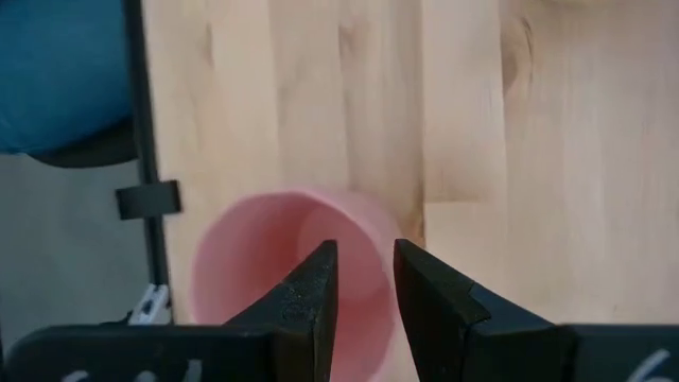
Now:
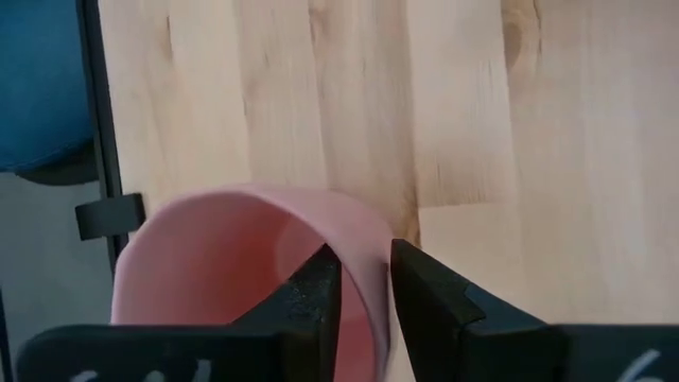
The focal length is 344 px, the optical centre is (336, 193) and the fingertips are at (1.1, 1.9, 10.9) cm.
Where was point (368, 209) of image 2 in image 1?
[381, 203]
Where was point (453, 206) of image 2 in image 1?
[453, 202]
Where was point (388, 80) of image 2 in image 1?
[404, 94]
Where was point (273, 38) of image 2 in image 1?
[304, 53]
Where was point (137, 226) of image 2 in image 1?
[172, 209]
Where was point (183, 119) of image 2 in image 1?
[219, 118]
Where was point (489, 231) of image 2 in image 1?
[482, 225]
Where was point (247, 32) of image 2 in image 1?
[282, 46]
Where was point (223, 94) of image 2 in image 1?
[257, 98]
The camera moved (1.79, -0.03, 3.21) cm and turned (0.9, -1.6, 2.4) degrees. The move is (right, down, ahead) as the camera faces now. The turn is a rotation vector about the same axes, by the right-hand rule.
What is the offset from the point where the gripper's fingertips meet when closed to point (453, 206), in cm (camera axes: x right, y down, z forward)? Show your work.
In image 1: (453, 202)
Lens distortion: small, but there's too little parallax to triangulate reliably
Depth ≈ 16.6 cm
Right of the camera = (x − centre x) × depth / focal length = (453 − 336) × 16.6 / 344 = 5.6 cm
Down from the camera = (y − centre y) × depth / focal length = (206 − 193) × 16.6 / 344 = 0.6 cm
From the fingertips = (right, down, depth) − fingertips = (5.6, 0.6, 16.6) − (1.1, 1.9, 10.9) = (4.5, -1.3, 5.7) cm
Is that point where the fingertips would close? no
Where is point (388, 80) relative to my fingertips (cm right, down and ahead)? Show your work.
In image 1: (404, 94)
Lens distortion: small
Corrected for the turn = (404, 94) rotated by (-0.9, 1.6, -2.4) degrees = (410, 96)
Shift in x = 410 − 388 = 22 px
Pixels from centre = 410 − 336 = 74 px
Depth = (focal length × move right − pixels from centre × move ahead) / shift = (344 × 1.79 − 74 × 3.21) / 22 = (615.76 − 237.54) / 22 = 378.22 / 22 = 17.2 cm
Right of the camera = (x − centre x) × depth / focal length = (388 − 336) × 17.2 / 344 = 2.6 cm
Down from the camera = (y − centre y) × depth / focal length = (80 − 193) × 17.2 / 344 = -5.6 cm
From the fingertips = (right, down, depth) − fingertips = (2.6, -5.6, 17.2) − (1.1, 1.9, 10.9) = (1.5, -7.5, 6.3) cm
Is that point where the fingertips would close? no
